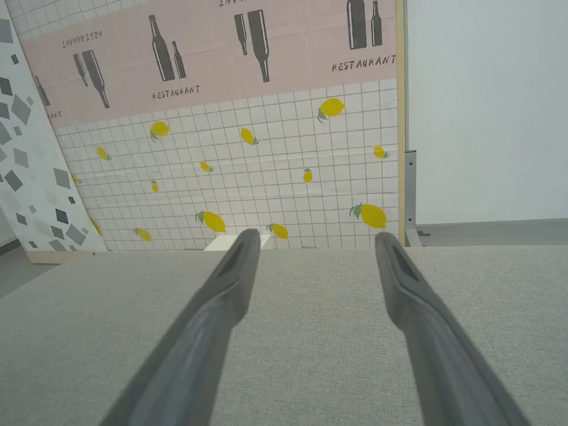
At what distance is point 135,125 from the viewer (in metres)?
1.063

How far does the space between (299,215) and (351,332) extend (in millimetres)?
737

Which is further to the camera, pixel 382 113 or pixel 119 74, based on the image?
pixel 119 74

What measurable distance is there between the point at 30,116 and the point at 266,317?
4.436 ft

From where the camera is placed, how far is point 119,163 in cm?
115.2

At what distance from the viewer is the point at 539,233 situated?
100.3cm

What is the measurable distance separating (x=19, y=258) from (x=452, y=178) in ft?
7.433

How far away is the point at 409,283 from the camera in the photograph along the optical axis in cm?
8.5

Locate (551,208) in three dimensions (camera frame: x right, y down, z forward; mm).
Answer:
(960, -16, 958)

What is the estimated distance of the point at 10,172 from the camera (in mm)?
1335

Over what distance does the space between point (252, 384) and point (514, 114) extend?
1100mm

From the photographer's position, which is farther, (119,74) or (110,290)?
(119,74)

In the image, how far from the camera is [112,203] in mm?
1248

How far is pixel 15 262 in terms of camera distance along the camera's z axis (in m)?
1.676

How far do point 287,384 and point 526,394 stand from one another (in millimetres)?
197

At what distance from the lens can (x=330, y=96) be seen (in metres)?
0.854

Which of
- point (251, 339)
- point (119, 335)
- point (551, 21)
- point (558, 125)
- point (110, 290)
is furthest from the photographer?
point (558, 125)

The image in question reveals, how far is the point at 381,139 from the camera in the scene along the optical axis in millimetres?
861

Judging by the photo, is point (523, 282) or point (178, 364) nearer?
point (178, 364)

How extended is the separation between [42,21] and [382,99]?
1.141 meters

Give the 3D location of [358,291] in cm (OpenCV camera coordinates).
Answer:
(9.6, 10.1, 37.0)

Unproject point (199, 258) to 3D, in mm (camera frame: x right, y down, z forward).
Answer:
(-150, 83, 543)

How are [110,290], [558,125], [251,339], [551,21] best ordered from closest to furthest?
[251,339] → [110,290] → [551,21] → [558,125]
